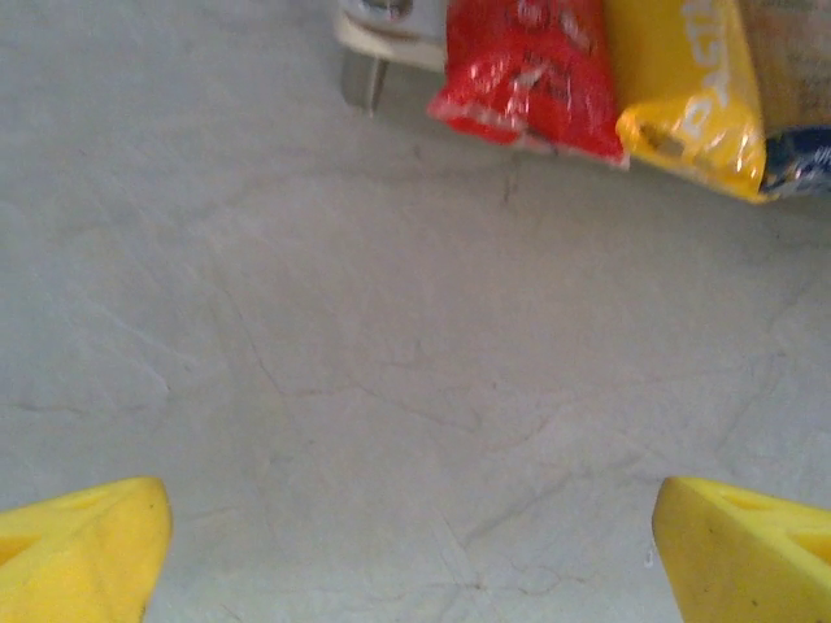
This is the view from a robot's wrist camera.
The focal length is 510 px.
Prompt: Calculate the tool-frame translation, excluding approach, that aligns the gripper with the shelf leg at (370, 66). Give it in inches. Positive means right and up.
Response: [-0.8, 2.8]

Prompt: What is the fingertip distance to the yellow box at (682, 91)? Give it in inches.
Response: 8.0

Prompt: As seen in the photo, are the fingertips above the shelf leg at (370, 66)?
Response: no

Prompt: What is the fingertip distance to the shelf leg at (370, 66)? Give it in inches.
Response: 9.5

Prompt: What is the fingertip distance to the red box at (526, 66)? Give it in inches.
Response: 7.0

